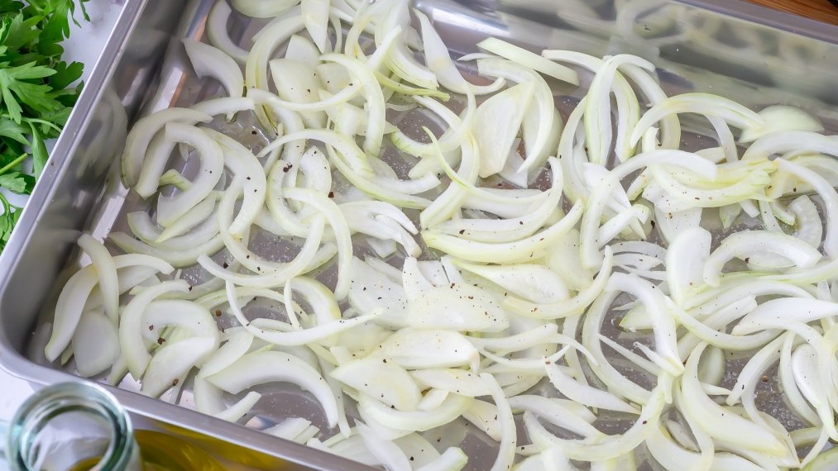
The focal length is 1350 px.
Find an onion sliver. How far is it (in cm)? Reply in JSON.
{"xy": [277, 373], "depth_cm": 60.0}
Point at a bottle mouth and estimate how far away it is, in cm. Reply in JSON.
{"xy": [69, 442], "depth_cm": 46.2}
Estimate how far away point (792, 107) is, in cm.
67.3
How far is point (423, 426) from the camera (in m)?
0.58
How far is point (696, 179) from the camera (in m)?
0.64
